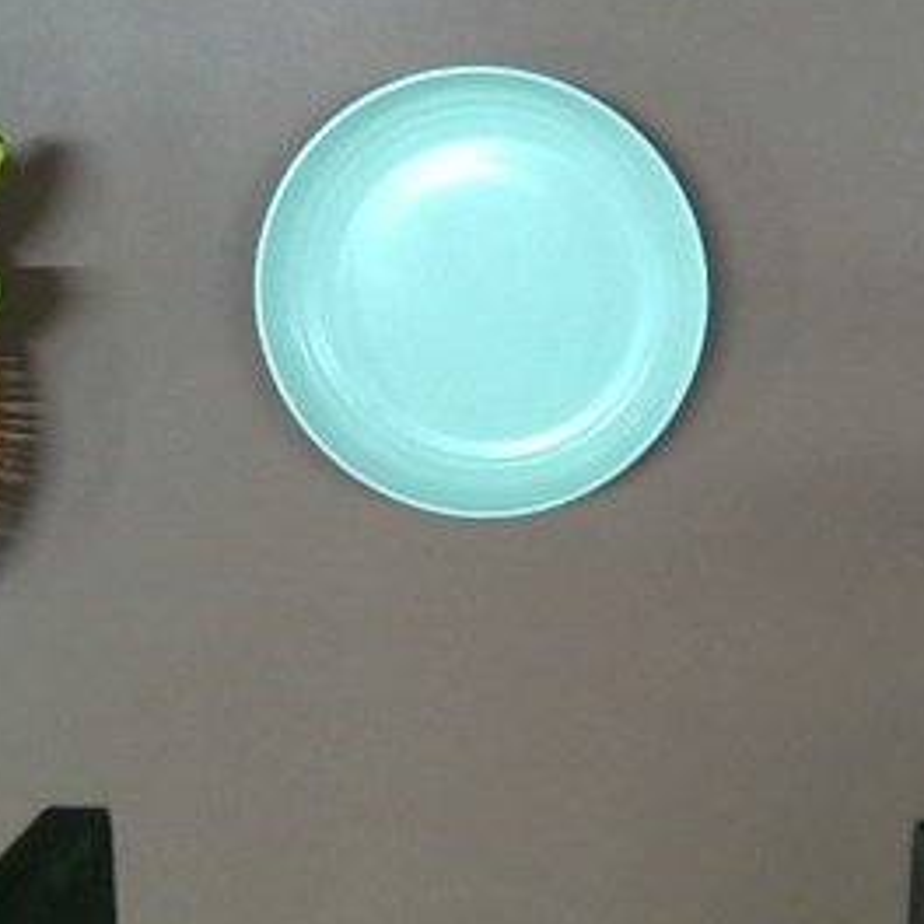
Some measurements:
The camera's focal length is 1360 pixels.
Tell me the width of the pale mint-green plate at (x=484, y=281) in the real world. 197 millimetres
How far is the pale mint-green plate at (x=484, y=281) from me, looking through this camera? 612 millimetres
